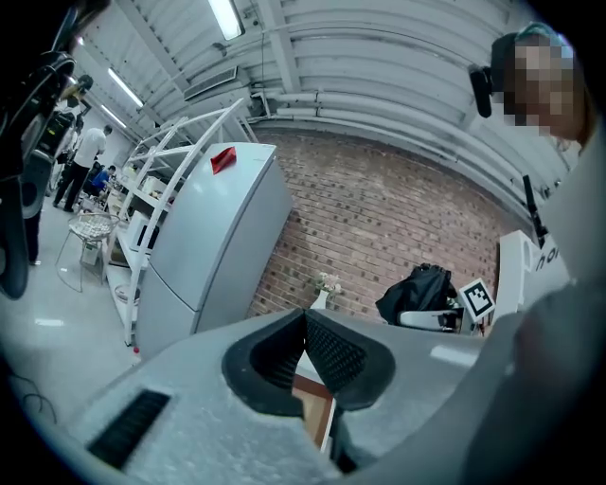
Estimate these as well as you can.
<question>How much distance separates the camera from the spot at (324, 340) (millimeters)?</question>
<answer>Depth: 82 mm.</answer>
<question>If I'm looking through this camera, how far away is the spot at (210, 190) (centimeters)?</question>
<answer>It's about 61.6 cm away.</answer>
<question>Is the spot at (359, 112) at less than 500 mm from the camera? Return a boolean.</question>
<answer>False</answer>
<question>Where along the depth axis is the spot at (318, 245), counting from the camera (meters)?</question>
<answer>I'd estimate 1.077 m.</answer>
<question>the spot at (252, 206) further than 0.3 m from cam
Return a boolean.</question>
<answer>True</answer>
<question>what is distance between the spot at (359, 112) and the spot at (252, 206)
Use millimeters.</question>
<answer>It comes to 1440 mm.</answer>
